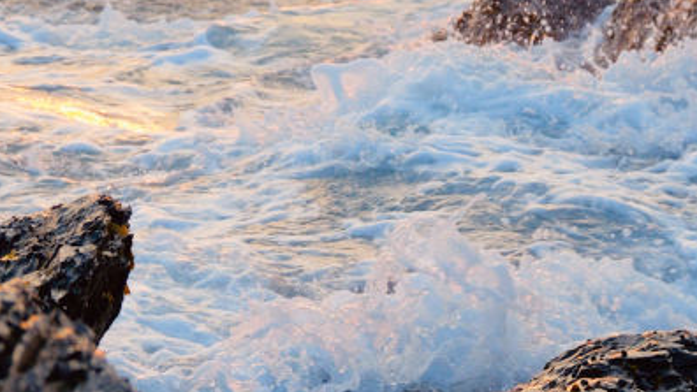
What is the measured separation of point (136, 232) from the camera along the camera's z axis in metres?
5.77

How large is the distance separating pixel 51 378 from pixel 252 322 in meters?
2.99

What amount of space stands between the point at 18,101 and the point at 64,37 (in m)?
2.45

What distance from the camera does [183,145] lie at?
743 cm

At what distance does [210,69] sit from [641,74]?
4070mm

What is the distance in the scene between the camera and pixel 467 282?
4.38 metres

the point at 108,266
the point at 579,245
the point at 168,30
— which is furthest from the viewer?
the point at 168,30

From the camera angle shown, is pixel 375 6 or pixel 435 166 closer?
pixel 435 166

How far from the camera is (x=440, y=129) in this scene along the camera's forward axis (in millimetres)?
7443

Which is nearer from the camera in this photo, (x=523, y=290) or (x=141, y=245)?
(x=523, y=290)

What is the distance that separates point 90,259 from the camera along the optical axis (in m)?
2.70

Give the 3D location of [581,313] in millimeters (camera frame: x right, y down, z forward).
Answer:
(1063, 538, 4453)

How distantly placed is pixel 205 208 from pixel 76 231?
3.45 m

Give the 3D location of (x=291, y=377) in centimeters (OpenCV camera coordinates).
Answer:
(-24, 75, 403)

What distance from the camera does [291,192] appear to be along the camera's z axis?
6538 millimetres

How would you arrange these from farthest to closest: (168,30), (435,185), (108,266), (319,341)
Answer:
(168,30)
(435,185)
(319,341)
(108,266)

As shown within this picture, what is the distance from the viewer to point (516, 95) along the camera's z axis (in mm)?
7916

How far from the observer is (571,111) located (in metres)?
7.59

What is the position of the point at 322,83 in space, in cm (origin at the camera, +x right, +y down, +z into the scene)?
(-21, -93, 813)

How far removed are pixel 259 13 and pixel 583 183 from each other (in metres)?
6.12

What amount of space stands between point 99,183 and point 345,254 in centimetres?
208

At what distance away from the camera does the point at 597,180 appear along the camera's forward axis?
21.0 ft

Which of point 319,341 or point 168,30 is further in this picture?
point 168,30
